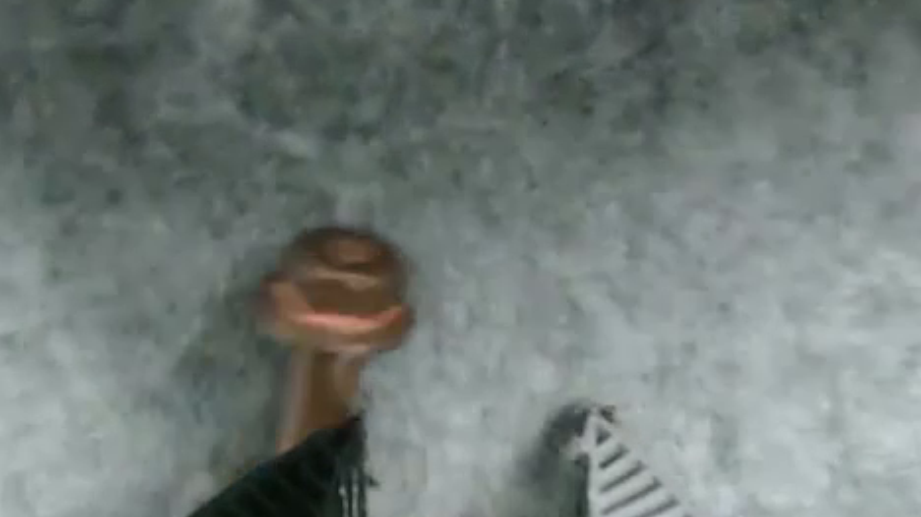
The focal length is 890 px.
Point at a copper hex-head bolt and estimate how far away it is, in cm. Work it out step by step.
Position in the image: (333, 297)
Endpoints: (283, 341), (412, 324)
Apparent span = √((412 - 283)² + (341 - 324)²) = 130 px
Real span ≈ 1.7 cm
Distance from the camera = focal length · real span / apparent span = 890 · 1.7 / 130 = 11.6 cm
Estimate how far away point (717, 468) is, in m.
0.126
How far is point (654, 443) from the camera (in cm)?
12.5
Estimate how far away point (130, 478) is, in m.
0.133
